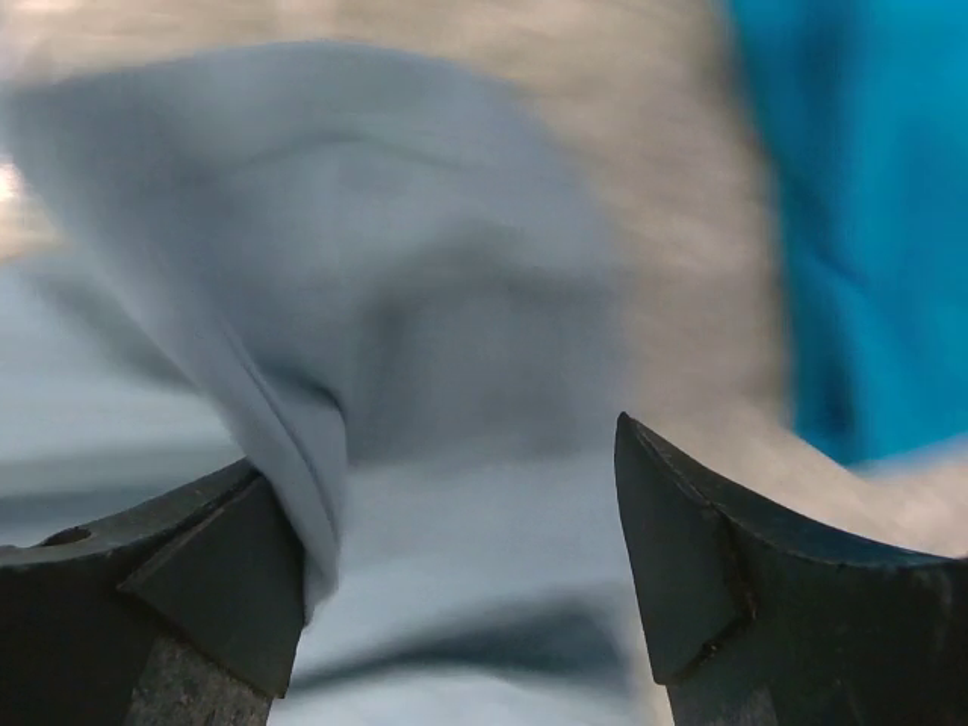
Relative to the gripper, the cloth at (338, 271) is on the left.
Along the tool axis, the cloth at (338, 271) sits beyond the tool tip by 29 mm.
